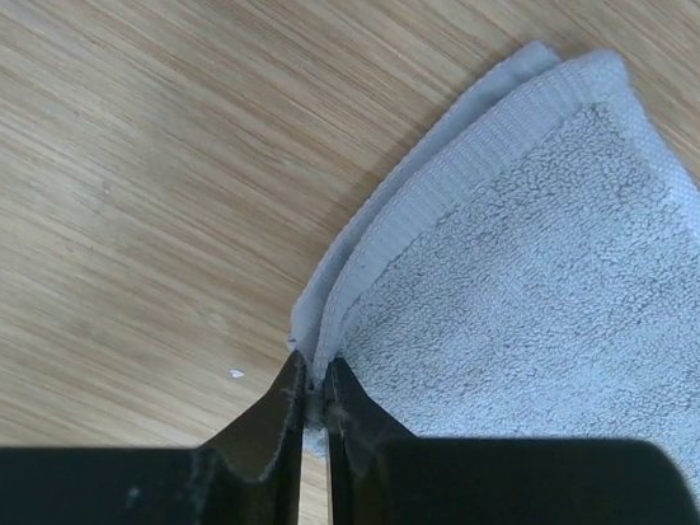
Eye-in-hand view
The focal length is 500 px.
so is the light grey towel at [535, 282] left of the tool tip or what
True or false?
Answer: false
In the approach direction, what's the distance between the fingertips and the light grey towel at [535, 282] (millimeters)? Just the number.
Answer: 15
